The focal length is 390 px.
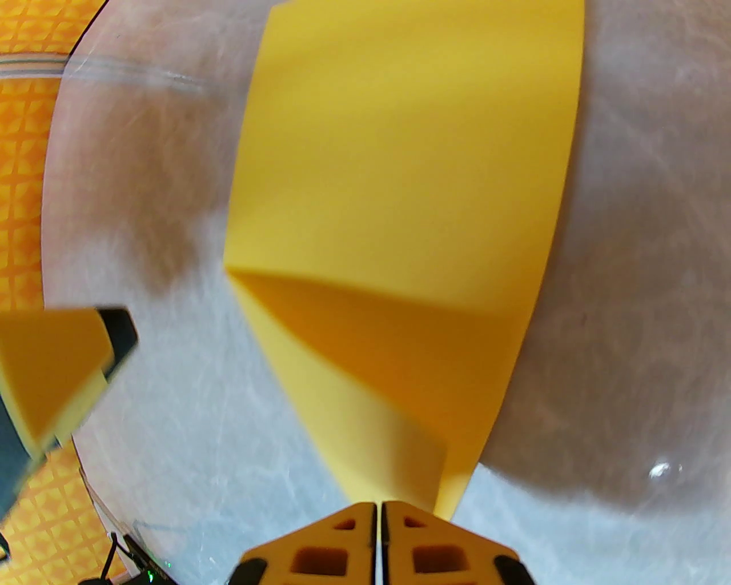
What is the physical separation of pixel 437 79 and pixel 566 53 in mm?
37

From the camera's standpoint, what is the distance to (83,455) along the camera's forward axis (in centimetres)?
41.1

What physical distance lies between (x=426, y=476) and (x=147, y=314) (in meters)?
0.170

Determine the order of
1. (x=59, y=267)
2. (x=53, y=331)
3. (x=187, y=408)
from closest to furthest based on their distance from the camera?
(x=53, y=331) < (x=187, y=408) < (x=59, y=267)

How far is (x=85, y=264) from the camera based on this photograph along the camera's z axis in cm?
24.7

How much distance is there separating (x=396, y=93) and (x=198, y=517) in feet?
0.850

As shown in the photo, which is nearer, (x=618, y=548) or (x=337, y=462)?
(x=618, y=548)

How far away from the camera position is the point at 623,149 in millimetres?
69

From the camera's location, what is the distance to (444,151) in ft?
0.303

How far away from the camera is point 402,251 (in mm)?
103

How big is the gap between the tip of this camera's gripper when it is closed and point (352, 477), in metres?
0.038

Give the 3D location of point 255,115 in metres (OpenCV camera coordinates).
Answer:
(-0.043, -0.074, 0.124)

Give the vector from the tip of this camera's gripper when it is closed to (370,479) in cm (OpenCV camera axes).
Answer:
(-0.2, 0.7, 3.2)

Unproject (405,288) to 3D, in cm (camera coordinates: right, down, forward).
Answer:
(1.0, -0.7, 10.5)

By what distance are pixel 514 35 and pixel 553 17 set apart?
0.045 feet

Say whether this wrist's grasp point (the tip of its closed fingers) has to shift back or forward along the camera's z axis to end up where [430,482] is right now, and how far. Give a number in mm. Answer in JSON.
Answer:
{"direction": "forward", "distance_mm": 20}

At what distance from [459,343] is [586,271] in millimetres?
38

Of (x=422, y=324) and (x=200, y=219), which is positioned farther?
(x=200, y=219)

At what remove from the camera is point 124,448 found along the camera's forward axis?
264mm

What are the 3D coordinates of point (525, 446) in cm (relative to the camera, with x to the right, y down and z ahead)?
(4.2, 3.6, 9.4)

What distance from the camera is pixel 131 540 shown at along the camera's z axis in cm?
36.5

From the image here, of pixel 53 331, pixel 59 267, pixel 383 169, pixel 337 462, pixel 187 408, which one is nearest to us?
pixel 53 331

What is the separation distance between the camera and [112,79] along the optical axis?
20.0cm

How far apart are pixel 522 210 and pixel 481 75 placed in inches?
1.51

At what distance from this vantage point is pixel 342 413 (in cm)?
12.3

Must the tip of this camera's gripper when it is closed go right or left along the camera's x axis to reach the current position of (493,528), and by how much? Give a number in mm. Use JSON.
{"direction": "right", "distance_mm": 37}

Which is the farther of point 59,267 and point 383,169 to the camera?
point 59,267
